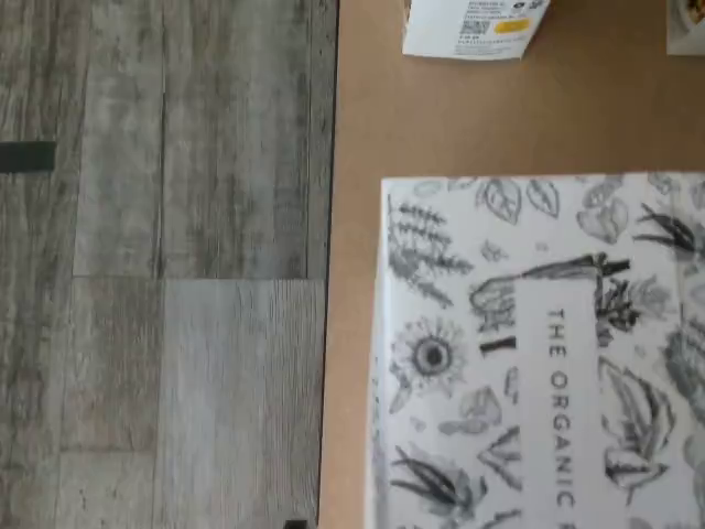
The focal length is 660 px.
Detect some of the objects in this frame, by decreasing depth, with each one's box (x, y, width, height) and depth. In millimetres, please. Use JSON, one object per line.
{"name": "black tape strip", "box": [0, 141, 56, 32], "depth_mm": 396}
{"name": "white carton", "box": [403, 0, 147, 61], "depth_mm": 292}
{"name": "white patterned box", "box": [366, 173, 339, 356], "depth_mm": 122}

